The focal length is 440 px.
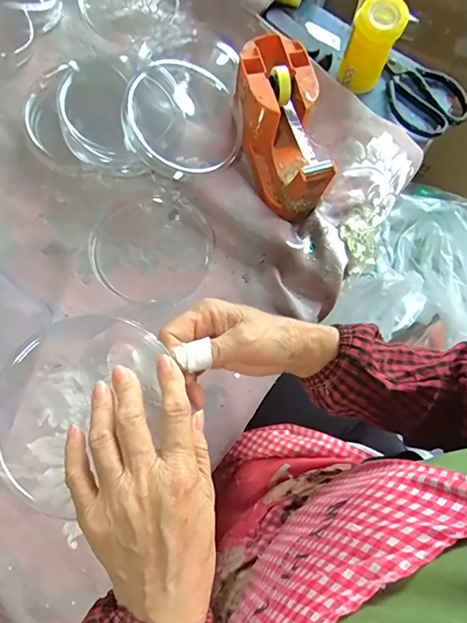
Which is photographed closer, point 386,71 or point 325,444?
point 325,444

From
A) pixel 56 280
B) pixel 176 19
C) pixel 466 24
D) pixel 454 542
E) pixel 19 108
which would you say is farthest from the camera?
pixel 466 24

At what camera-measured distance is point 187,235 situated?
0.482 meters

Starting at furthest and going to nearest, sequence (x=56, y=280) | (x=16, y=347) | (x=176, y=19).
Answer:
(x=176, y=19) > (x=56, y=280) > (x=16, y=347)

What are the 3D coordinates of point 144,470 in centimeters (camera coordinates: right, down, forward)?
(-5.0, 8.9, 24.1)

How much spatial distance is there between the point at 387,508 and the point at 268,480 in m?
0.248

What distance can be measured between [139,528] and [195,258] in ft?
0.974

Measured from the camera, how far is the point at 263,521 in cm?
40.7

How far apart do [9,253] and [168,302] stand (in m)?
0.178

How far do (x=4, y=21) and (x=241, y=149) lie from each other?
330mm

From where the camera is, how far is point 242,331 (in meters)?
0.306

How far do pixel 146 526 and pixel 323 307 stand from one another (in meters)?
0.301

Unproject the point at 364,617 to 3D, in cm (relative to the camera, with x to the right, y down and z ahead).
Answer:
(6.0, 13.9, 19.3)

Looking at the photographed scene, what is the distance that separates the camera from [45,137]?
0.500 metres

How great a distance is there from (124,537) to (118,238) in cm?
32.3

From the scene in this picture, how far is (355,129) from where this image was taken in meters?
0.522

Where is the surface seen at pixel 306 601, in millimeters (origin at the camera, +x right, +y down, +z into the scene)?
(38, 152, 223)

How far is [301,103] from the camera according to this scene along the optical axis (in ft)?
1.459

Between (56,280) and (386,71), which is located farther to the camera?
(386,71)

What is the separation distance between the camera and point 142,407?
0.841ft

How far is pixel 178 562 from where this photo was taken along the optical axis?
0.234m

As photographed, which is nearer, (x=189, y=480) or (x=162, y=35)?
(x=189, y=480)

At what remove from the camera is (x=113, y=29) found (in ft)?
1.878
